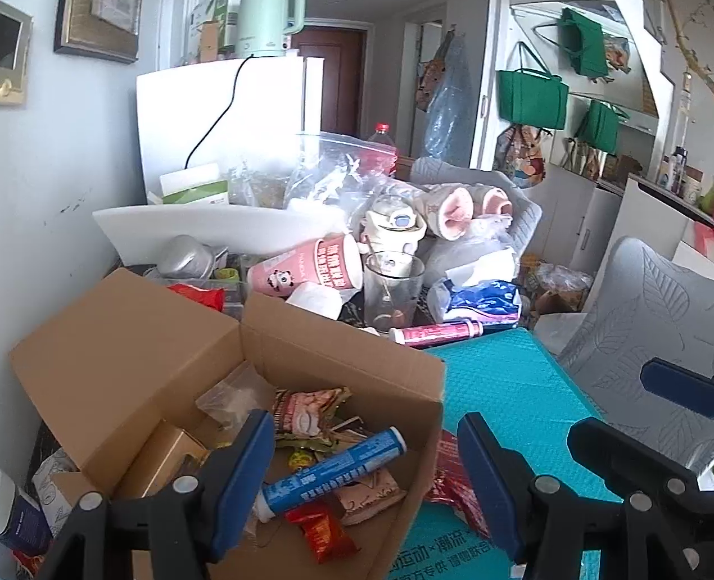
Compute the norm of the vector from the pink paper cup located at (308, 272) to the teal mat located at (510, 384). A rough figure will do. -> about 13 inches
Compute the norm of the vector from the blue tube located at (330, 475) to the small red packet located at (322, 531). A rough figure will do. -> about 2 inches
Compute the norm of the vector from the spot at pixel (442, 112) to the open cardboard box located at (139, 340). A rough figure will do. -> about 84 inches
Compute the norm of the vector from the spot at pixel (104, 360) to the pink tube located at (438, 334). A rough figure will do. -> about 17 inches
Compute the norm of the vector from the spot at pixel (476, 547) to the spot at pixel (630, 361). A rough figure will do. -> about 18 inches
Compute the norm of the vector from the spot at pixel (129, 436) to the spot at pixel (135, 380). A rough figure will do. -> about 2 inches
